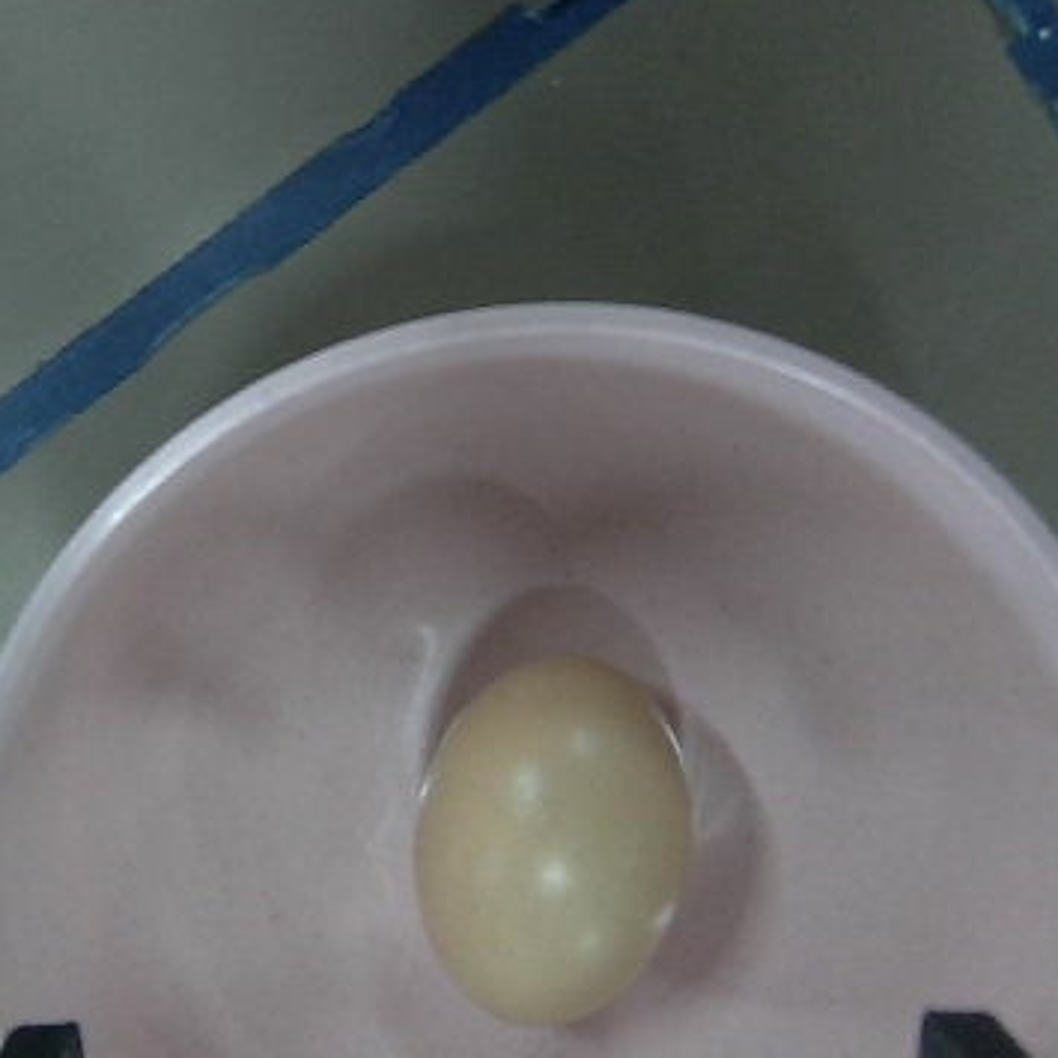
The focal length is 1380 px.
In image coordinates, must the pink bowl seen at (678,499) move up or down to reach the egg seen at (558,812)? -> down
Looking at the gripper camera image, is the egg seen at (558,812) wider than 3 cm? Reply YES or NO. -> YES
